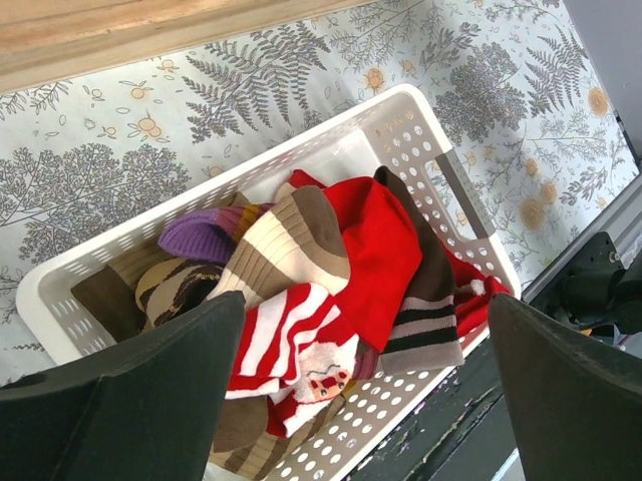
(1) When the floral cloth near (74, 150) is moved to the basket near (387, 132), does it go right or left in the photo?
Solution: right
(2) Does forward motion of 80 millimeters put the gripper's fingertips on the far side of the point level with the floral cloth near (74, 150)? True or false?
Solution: false
